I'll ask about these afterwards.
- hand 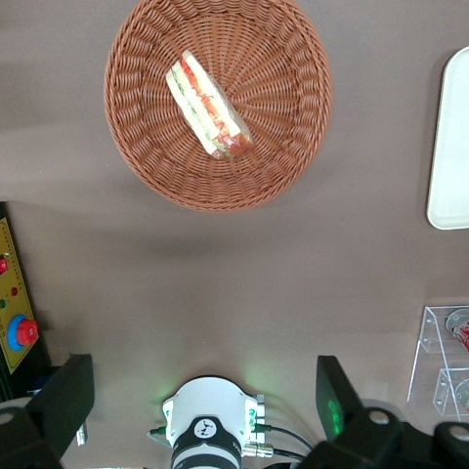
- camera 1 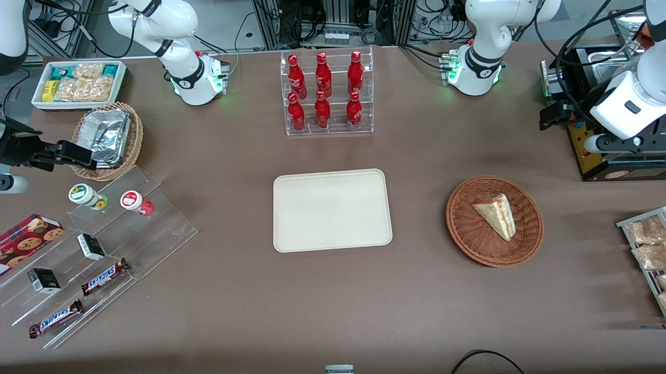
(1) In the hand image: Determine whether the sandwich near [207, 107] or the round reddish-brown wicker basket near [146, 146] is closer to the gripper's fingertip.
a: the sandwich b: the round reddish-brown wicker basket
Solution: a: the sandwich
